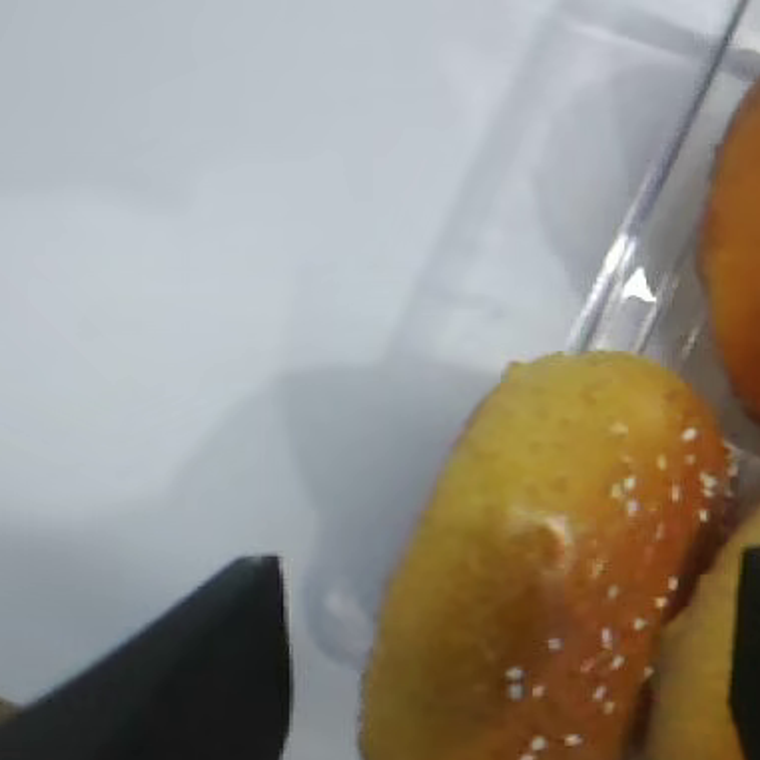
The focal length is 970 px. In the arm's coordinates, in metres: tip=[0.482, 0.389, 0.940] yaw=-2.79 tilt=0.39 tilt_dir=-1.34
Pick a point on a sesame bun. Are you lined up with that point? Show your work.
Sesame bun: at (541, 591)
Where the gripper would land: (497, 616)
Error right in the image ≈ 0.007 m
Error up in the image ≈ 0.004 m
Image right, in the arm's axes = (cos(yaw), sin(yaw)) = (cos(-2.79), sin(-2.79)) = (-0.939, -0.344)
Image up, in the arm's axes = (-sin(yaw), cos(yaw)) = (0.344, -0.939)
Move = error right * image right + error up * image up = 0.007 * (-0.939, -0.344) + 0.004 * (0.344, -0.939) = (-0.005, -0.006) m
New position = tip + move = (0.482, 0.389) + (-0.005, -0.006) = (0.477, 0.383) m
Distance to move = sqrt((-0.005)^2 + (-0.006)^2) = 0.008 m
Lined up (within 0.02 m)? 0.008 < 0.02, so yes
